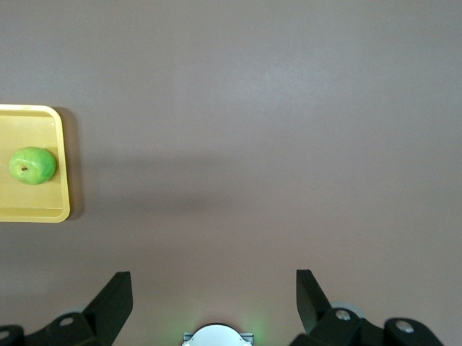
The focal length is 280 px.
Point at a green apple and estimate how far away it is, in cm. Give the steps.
Position in the image: (32, 163)
Endpoints: (32, 147), (32, 184)
Apparent size = 184 − 147 = 37 px
Actual size ≈ 8.0 cm
Distance from the camera = focal length × actual size ÷ apparent size = 280 × 8.0 ÷ 37 = 60.5 cm
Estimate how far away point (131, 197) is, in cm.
65.9
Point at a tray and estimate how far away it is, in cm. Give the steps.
Position in the image: (26, 125)
Endpoints: (35, 105), (35, 221)
Apparent size = 221 − 105 = 116 px
Actual size ≈ 26.4 cm
Distance from the camera = focal length × actual size ÷ apparent size = 280 × 26.4 ÷ 116 = 63.7 cm
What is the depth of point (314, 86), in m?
0.604
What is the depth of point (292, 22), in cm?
57.6
